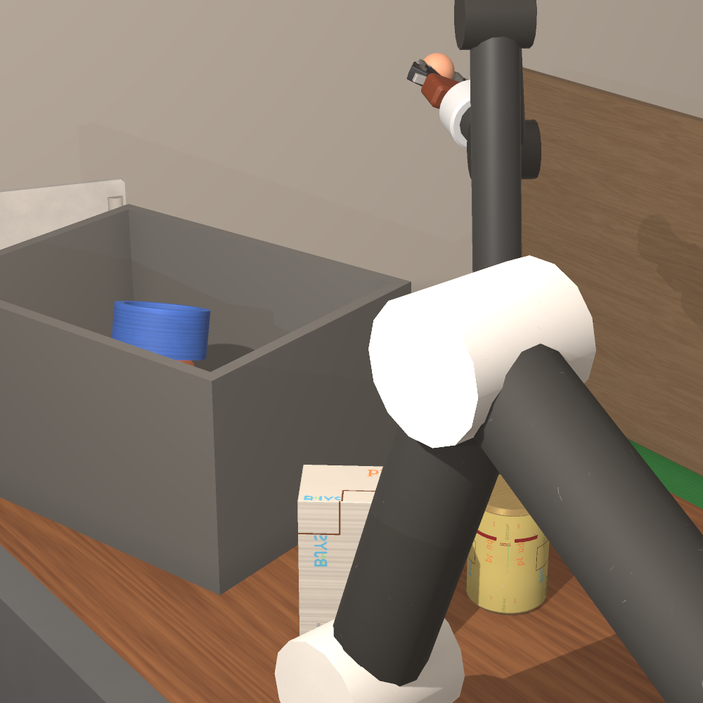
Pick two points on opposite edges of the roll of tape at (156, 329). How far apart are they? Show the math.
Real size ~ 9.3 cm
Edges: (113, 326), (208, 334)
Size in pixels = sqrt((208 - 113)**2 + (334 - 326)**2) = 95 px
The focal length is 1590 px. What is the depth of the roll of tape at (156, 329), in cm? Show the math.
Depth = focal length * real size / size in pixels = 1590 * 9.3 / 95 = 155.7 cm
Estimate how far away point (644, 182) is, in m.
3.590
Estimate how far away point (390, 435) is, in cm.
165.1
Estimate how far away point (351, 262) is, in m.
4.607
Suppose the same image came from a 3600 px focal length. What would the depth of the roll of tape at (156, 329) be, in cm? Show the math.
Depth = focal length * real size / size in pixels = 3600 * 9.3 / 95 = 352.4 cm
